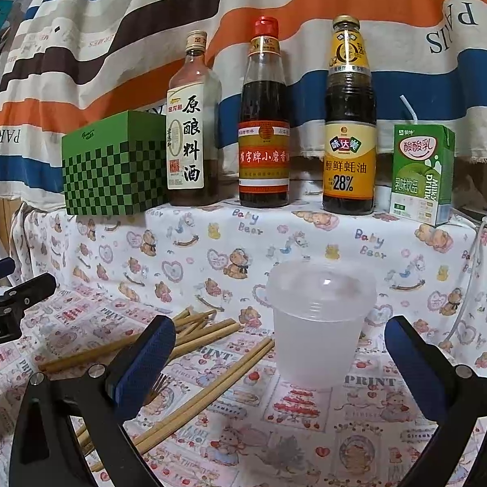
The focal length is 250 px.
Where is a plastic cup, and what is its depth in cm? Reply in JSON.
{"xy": [318, 321], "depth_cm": 17.5}
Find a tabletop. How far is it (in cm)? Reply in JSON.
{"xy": [322, 439], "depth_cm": 15.1}
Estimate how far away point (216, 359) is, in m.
0.244
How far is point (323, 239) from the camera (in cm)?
25.5
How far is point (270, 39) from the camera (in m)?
0.233
